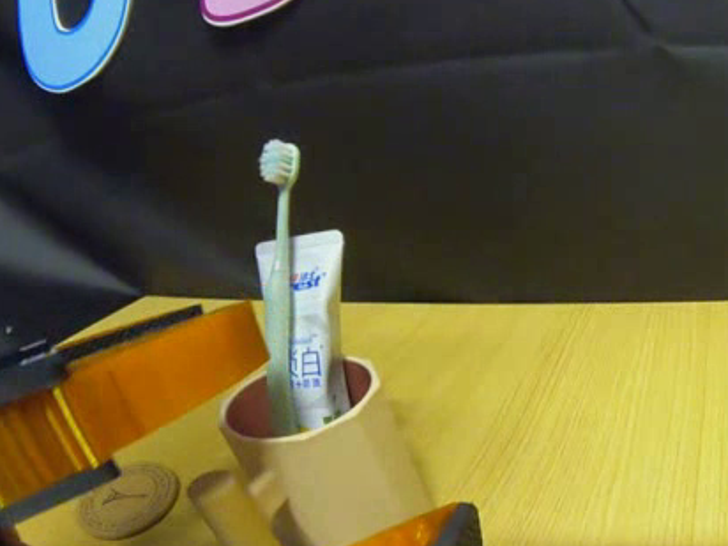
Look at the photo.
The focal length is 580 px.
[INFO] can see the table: 1
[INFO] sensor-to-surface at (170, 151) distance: 23.7 inches
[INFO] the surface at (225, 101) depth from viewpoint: 20.6 inches
